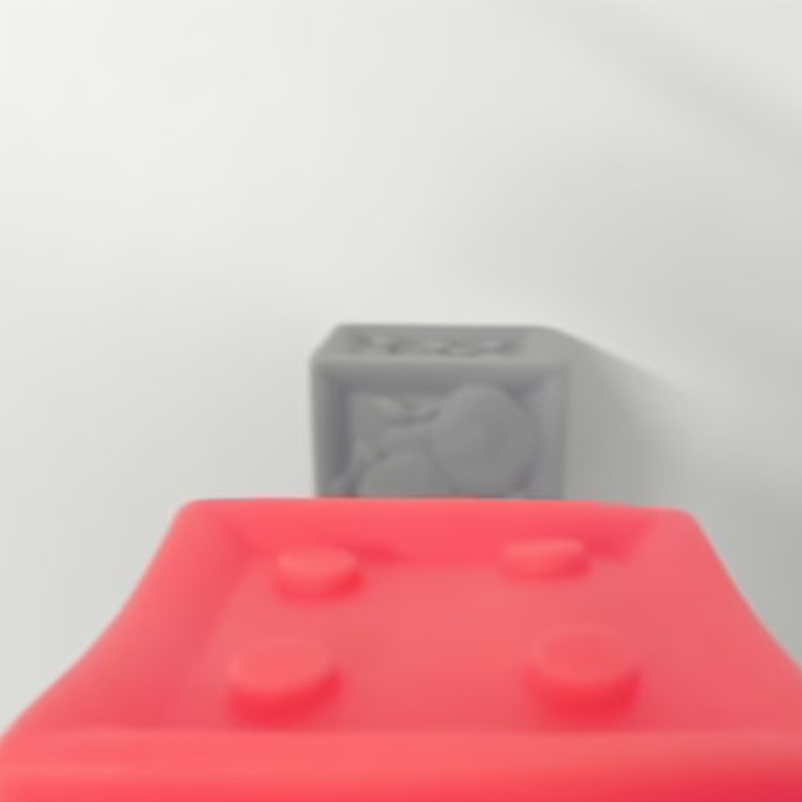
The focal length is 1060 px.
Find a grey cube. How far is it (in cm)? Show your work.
Location: (428, 409)
Edge pixels: (312, 409), (563, 412)
Size in the image = √((563 - 312)² + (412 - 409)²) = 251 px
True size ≈ 5.2 cm
Distance = focal length × true size / size in the image = 1060 × 5.2 / 251 = 22.0 cm
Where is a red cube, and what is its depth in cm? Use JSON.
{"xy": [386, 752], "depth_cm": 6.7}
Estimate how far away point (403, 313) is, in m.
0.267
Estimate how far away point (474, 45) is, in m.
0.249
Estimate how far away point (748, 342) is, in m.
0.269
